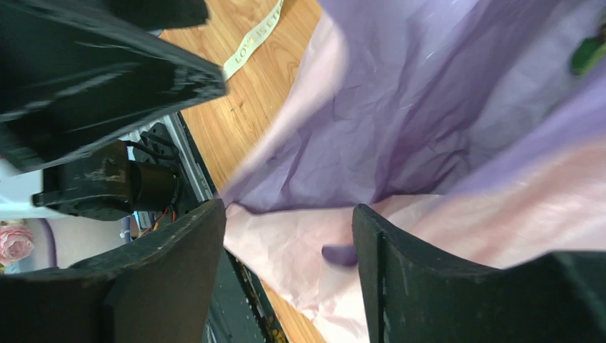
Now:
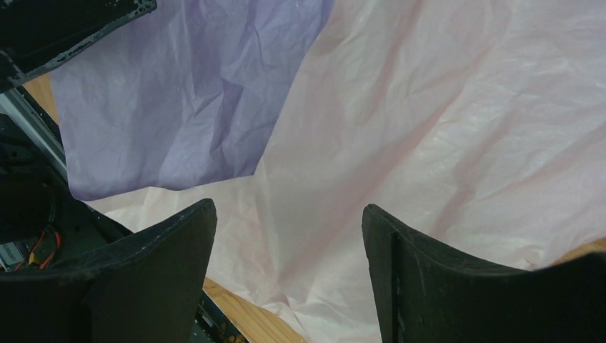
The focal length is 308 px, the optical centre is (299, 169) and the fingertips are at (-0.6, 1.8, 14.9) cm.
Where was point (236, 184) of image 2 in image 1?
[298, 214]
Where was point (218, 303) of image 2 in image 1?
[271, 299]
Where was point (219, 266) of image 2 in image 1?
[273, 274]
